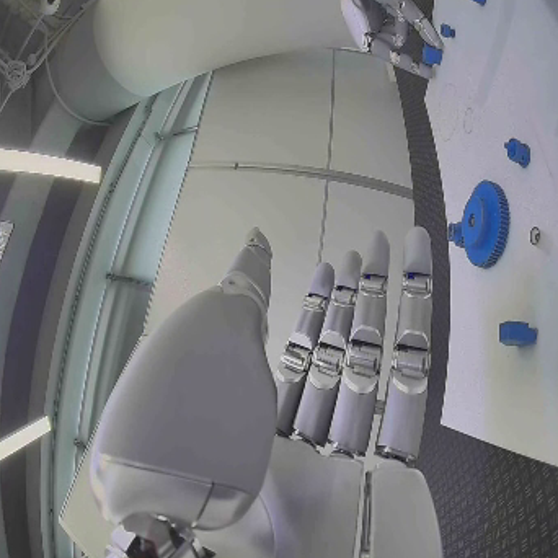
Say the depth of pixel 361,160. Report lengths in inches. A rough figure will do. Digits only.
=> 49
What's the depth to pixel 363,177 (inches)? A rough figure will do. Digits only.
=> 48
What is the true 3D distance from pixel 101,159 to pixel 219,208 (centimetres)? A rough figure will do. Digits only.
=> 149
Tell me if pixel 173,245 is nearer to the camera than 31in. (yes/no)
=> No
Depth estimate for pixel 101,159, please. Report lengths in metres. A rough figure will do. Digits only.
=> 1.64
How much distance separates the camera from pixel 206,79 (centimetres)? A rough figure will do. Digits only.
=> 199
